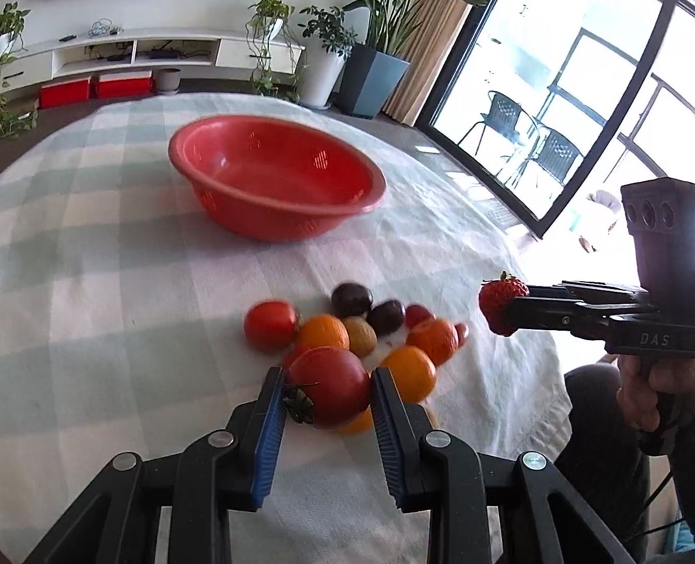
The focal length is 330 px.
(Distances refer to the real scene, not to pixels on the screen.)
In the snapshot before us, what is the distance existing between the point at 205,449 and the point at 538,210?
294.2cm

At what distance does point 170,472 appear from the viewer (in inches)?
2.51

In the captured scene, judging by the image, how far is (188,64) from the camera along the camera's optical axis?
1466 millimetres

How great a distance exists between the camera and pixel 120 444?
137mm

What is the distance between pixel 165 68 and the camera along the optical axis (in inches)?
58.50

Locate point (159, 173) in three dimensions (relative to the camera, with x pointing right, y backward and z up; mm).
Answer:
(-212, -314, 127)

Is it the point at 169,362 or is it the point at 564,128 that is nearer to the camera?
the point at 169,362

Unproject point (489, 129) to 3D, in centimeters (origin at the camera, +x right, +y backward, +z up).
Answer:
(135.1, -263.8, 144.3)

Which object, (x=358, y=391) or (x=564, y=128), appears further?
(x=564, y=128)

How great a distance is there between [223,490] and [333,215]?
210mm

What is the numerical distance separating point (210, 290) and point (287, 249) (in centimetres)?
8.8

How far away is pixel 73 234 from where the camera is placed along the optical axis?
212 mm

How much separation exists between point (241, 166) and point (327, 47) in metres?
2.119

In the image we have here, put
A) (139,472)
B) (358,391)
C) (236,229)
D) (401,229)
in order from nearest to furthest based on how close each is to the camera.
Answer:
(139,472), (358,391), (236,229), (401,229)

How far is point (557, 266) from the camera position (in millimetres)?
2126

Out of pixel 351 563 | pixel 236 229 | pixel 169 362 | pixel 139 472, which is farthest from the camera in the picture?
pixel 236 229

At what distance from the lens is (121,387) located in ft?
0.525

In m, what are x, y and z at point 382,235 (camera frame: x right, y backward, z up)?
(0.040, -0.374, 0.054)

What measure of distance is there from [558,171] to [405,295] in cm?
274.2

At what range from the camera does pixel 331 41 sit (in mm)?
1827

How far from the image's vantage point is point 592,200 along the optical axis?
9.023ft

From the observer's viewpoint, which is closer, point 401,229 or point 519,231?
point 401,229

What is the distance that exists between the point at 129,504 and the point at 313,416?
0.237ft
